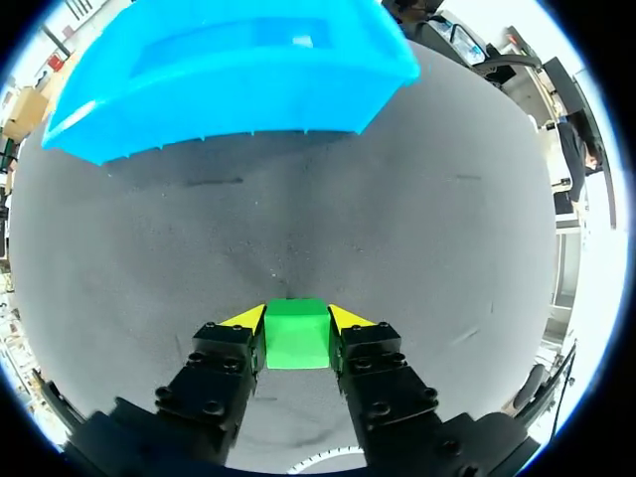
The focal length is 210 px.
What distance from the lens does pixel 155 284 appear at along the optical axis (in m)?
0.111

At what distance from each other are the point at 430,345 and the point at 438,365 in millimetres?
33

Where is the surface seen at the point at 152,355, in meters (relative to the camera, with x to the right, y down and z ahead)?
(-0.117, 0.094, 0.107)

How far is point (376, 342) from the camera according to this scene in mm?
70

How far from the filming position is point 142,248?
0.363ft

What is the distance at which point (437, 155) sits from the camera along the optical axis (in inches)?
5.46

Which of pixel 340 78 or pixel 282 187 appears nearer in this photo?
pixel 340 78

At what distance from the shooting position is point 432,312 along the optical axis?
0.439 feet

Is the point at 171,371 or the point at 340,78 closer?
the point at 340,78

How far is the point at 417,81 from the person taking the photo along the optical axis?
14.1cm

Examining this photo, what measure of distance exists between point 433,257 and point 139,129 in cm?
21.4

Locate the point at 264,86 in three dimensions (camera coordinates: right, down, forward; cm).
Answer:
(-1.8, -6.4, 7.5)

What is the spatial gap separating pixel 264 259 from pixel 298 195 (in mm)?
43

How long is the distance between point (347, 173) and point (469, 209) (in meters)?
0.118

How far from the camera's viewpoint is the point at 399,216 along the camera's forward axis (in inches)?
5.19

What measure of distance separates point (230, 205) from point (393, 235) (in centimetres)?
10.5

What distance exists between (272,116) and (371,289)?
121 millimetres

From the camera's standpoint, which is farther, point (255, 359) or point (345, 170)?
point (345, 170)

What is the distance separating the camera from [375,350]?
0.069 m

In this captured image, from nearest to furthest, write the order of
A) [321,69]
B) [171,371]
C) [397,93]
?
[321,69] < [171,371] < [397,93]

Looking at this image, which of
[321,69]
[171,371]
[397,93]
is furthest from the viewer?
[397,93]

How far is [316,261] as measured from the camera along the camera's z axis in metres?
0.124

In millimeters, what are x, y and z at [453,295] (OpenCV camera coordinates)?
(122, 53, 137)
